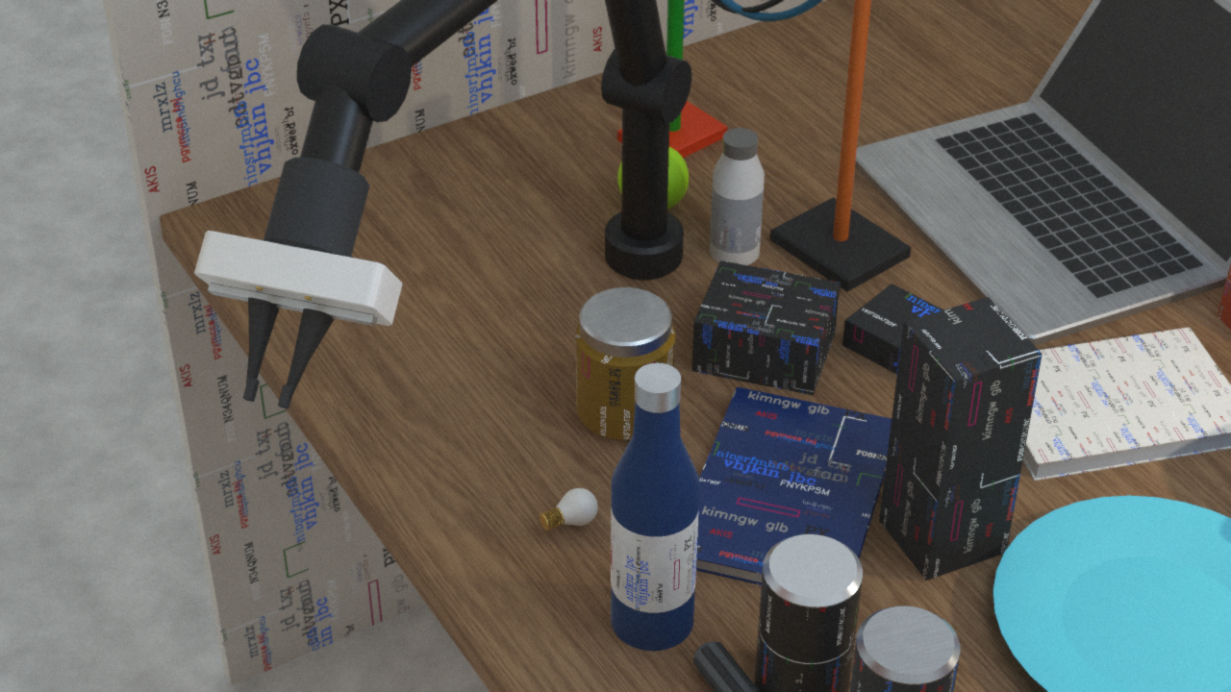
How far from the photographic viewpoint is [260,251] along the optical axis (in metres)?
1.314

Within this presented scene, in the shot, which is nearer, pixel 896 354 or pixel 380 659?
pixel 896 354

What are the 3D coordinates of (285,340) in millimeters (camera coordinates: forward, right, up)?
(1706, -278, 4)

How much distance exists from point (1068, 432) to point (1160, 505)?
97 millimetres

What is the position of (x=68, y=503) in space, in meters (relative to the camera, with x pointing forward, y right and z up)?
(2.469, -0.665, -0.191)

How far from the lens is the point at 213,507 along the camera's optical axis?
2.082 metres

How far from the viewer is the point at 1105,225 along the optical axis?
1.814m

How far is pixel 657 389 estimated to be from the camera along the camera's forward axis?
1309mm

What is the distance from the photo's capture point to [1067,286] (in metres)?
1.747

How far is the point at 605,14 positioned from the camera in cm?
198.8

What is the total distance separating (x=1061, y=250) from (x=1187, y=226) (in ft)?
0.386

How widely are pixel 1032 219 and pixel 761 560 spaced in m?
0.501

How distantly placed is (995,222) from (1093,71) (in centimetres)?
20.7

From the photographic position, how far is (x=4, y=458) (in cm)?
252.9

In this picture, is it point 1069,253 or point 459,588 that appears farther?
point 1069,253

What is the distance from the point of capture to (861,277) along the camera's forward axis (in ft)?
5.771

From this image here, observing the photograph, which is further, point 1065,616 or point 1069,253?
point 1069,253
